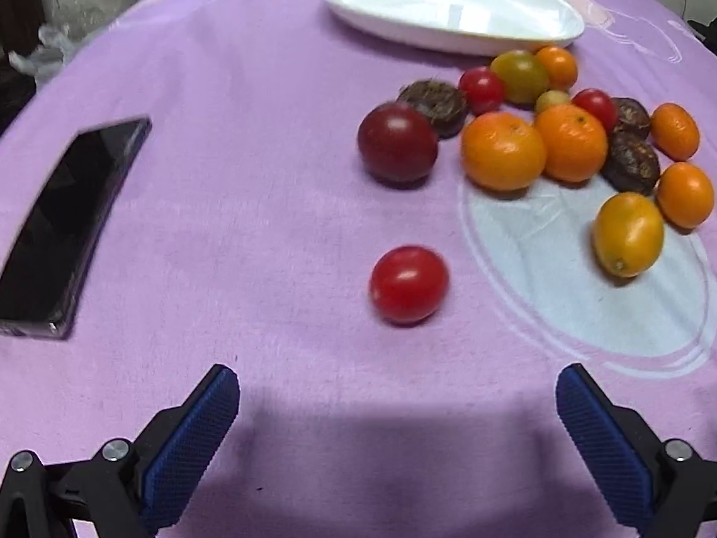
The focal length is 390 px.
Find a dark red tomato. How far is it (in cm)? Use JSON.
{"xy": [396, 144], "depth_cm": 16.8}
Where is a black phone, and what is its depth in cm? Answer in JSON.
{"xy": [69, 225], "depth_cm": 15.6}
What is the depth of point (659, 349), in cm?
14.4
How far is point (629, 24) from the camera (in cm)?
38.2
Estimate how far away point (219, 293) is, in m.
0.150
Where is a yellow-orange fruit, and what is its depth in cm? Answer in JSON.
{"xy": [628, 234], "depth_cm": 14.6}
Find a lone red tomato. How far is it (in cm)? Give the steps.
Position in the image: (408, 285)
Edges: (368, 286), (449, 286)
Size in pixels = 449 - 368 = 81 px
True size: about 3.0 cm
Distance from the camera = focal length * true size / size in pixels = 390 * 3.0 / 81 = 14.4 cm
